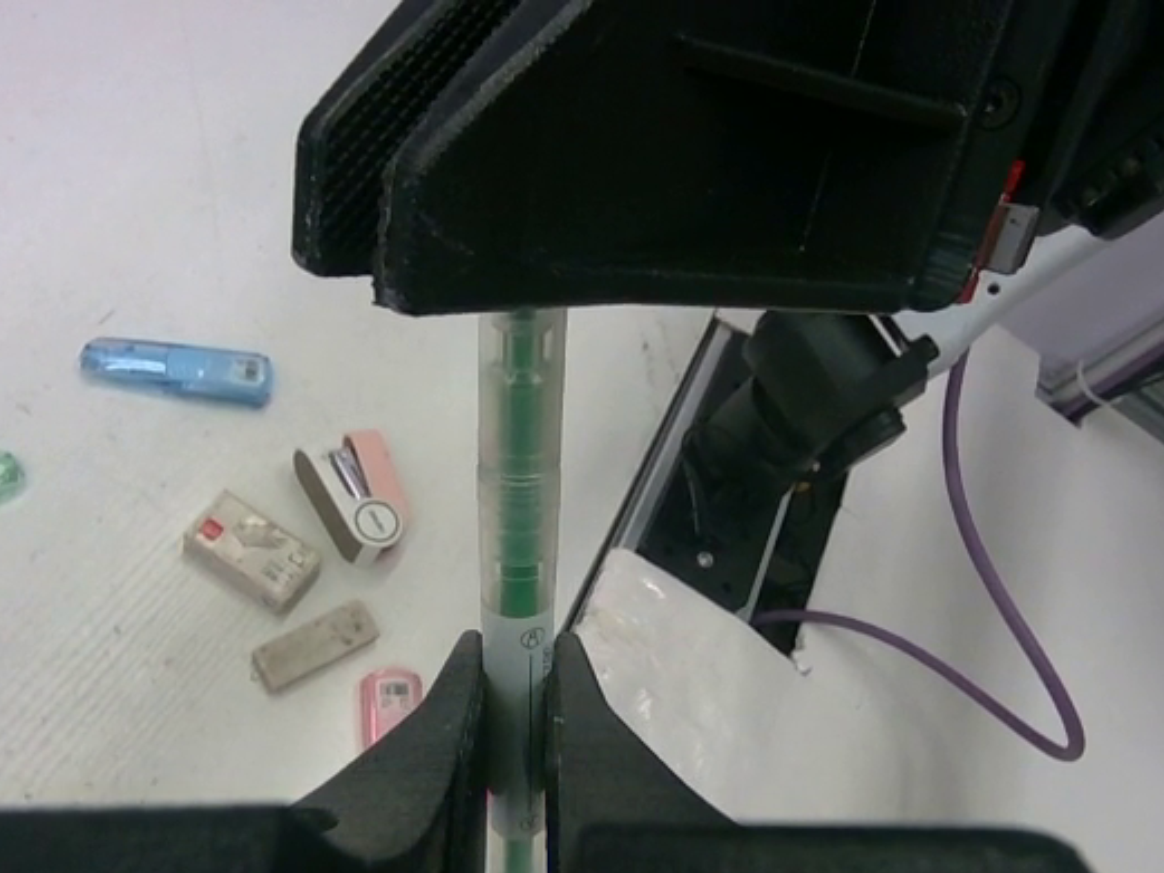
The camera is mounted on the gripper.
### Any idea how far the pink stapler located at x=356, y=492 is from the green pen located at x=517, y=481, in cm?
around 31.8 cm

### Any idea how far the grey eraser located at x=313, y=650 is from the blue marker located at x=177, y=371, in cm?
around 15.1 cm

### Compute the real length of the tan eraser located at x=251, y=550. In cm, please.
around 5.6 cm

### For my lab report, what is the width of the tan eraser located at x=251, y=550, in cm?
around 3.3 cm

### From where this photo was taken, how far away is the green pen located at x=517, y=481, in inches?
around 4.3 in

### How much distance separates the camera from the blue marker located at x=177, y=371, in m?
around 0.413 m

